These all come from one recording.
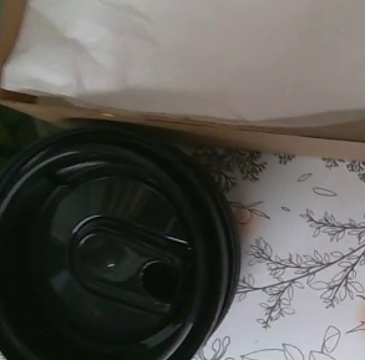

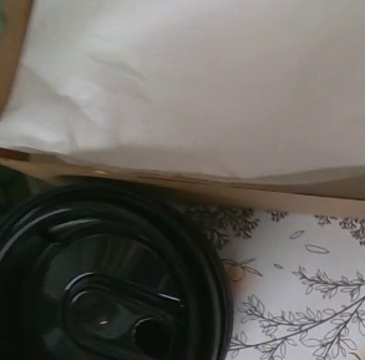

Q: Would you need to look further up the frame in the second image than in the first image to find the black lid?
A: no
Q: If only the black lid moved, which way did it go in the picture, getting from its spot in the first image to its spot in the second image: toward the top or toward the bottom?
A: toward the bottom
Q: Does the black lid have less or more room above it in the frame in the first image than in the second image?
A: less
